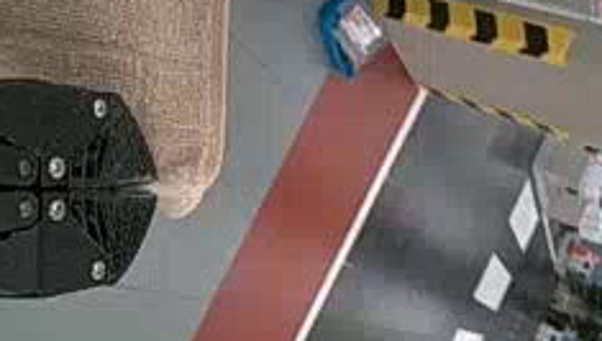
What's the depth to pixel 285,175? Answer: 2.224 m
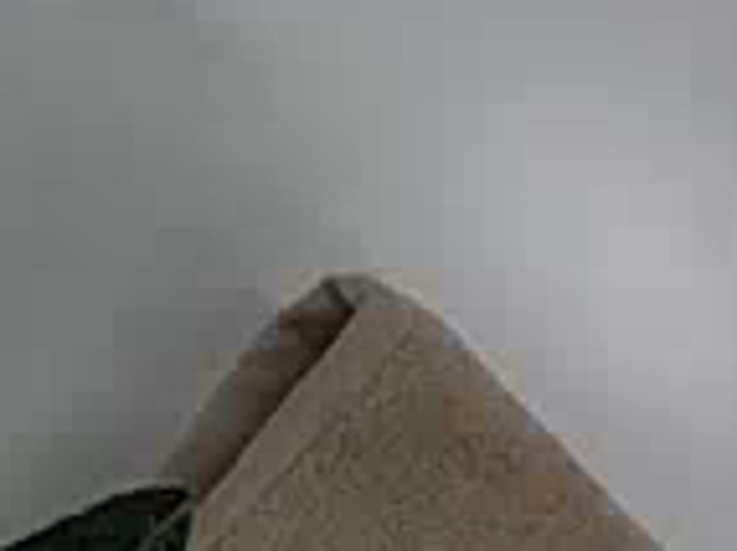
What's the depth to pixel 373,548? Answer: 0.283 m
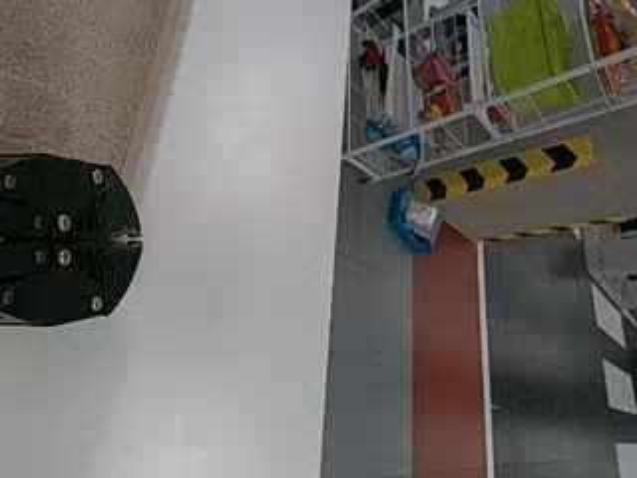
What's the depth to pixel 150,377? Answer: 0.238 m
